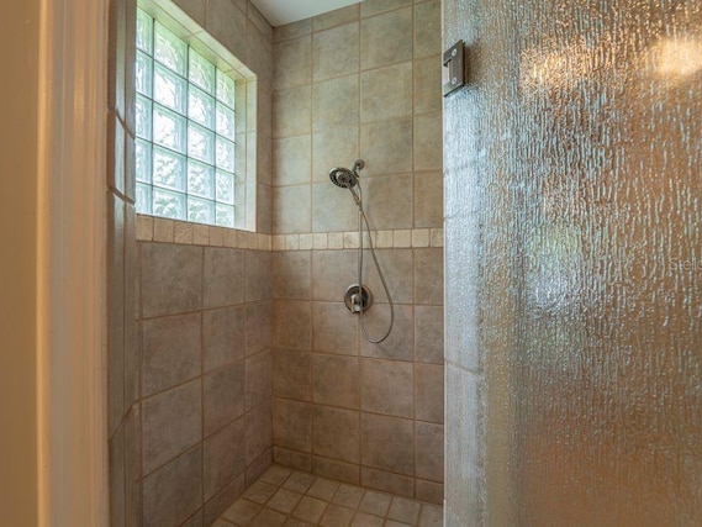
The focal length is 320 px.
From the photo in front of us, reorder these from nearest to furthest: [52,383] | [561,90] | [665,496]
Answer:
[52,383], [665,496], [561,90]

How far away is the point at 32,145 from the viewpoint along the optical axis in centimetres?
26

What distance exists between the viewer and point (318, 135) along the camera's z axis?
164 cm

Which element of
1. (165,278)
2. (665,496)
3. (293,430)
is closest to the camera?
(665,496)

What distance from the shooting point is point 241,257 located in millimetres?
1499

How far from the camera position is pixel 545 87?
484mm

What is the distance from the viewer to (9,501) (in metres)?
0.25

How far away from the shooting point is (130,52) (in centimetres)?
39

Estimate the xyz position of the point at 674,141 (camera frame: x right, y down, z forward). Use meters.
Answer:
(0.35, -0.13, 0.35)

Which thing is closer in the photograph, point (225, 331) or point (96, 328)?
point (96, 328)

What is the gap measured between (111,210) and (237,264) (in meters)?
1.20

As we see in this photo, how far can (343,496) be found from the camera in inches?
57.7

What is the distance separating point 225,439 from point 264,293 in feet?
2.22

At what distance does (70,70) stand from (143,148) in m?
1.09

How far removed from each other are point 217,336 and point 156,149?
785 mm

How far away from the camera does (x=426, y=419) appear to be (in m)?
1.44

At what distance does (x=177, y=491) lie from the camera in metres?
1.16

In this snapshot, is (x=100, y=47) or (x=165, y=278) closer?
(x=100, y=47)

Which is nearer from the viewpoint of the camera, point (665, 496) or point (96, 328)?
point (96, 328)

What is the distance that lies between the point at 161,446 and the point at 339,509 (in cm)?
80

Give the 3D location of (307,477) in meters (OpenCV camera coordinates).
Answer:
(-0.21, 1.06, 1.60)

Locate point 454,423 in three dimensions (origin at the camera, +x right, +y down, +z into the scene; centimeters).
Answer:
(21, 33, 66)

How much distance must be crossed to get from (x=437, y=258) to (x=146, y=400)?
4.03 feet
